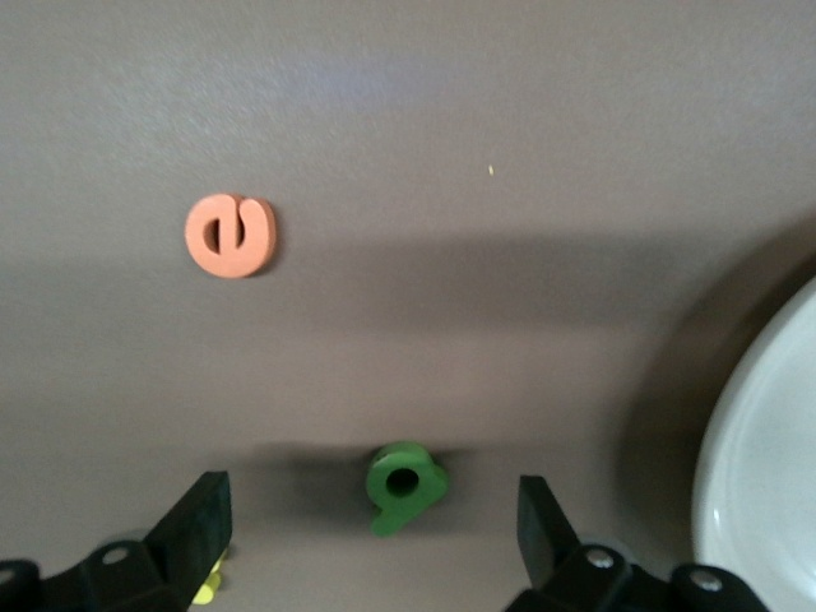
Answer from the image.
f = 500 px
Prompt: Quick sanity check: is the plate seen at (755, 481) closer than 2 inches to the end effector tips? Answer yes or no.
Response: No.

